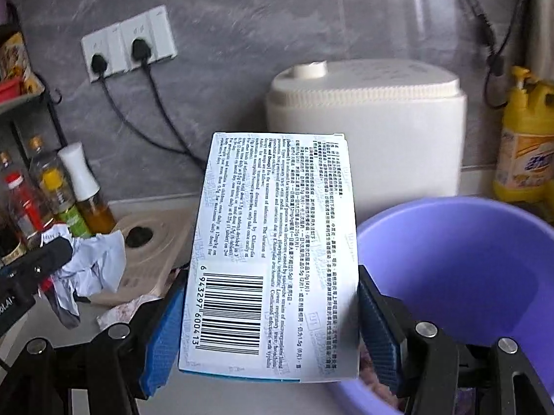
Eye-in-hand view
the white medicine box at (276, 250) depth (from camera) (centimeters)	11
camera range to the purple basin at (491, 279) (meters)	0.21
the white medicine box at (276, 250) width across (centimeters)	6
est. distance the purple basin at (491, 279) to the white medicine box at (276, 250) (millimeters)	226
